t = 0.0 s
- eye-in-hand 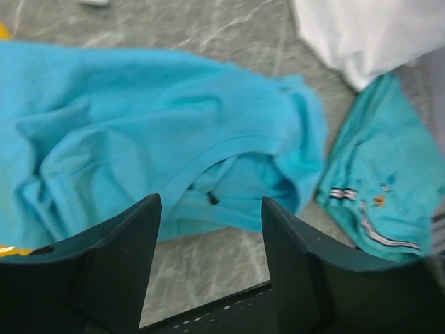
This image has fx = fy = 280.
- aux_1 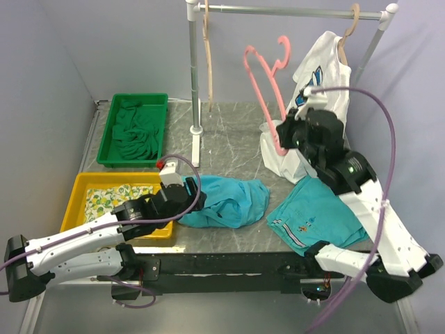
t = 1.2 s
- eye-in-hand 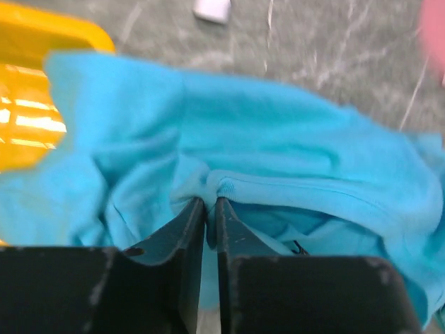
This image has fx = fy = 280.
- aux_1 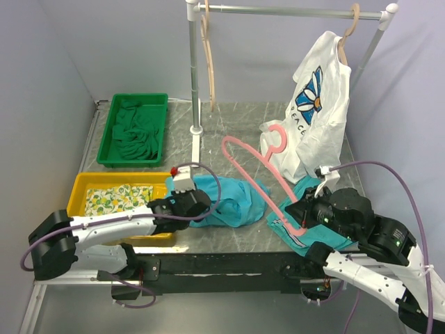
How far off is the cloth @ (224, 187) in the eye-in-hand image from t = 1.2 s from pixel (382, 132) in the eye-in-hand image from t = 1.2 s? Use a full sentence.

The Euclidean distance from pixel (382, 132) in the eye-in-hand image from t = 1.2 s to the cloth @ (224, 187) in the eye-in-hand image from t = 1.2 s measures 14 cm.

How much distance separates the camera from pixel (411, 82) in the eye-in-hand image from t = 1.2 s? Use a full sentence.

The distance between the lens and pixel (411, 82) in the eye-in-hand image from t = 1.2 s is 32 cm.

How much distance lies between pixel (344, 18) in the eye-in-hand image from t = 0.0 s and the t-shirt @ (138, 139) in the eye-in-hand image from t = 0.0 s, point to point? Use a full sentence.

The actual distance between pixel (344, 18) in the eye-in-hand image from t = 0.0 s and the t-shirt @ (138, 139) in the eye-in-hand image from t = 0.0 s is close to 37 cm.

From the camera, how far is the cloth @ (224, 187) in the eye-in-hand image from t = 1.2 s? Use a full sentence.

The distance from the camera to the cloth @ (224, 187) in the eye-in-hand image from t = 1.2 s is 16 cm.

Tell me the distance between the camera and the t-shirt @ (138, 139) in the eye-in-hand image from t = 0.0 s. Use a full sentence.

From where the picture was taken, the t-shirt @ (138, 139) in the eye-in-hand image from t = 0.0 s is about 24 cm away.

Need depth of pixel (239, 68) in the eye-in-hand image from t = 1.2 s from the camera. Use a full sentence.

The depth of pixel (239, 68) in the eye-in-hand image from t = 1.2 s is 26 cm.

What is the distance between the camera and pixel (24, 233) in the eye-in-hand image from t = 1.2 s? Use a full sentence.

Pixel (24, 233) in the eye-in-hand image from t = 1.2 s is at a depth of 17 cm.

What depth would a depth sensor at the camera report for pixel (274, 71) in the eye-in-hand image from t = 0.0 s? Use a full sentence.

The range from the camera to pixel (274, 71) in the eye-in-hand image from t = 0.0 s is 39 cm.

